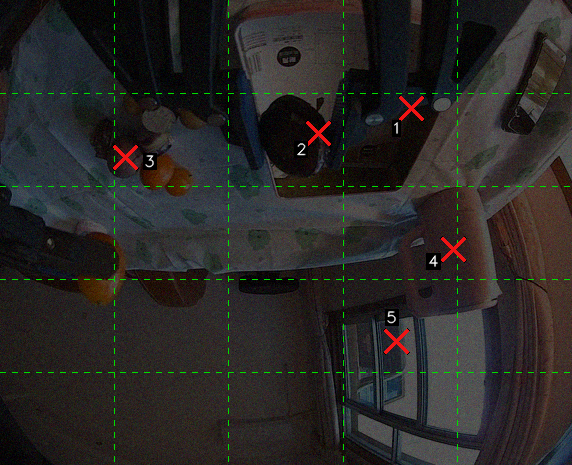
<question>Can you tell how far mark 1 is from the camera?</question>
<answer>About 18.0 cm.</answer>
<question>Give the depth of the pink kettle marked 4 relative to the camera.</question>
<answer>About 30.5 cm.</answer>
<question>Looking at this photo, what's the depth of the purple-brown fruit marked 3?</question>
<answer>About 18.1 cm.</answer>
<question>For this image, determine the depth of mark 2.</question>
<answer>About 9.0 cm.</answer>
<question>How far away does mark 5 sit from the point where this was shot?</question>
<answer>About 146.0 cm.</answer>
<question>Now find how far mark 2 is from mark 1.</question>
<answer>About 16.5 cm.</answer>
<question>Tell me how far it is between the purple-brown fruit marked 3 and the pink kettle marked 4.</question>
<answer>About 46.8 cm.</answer>
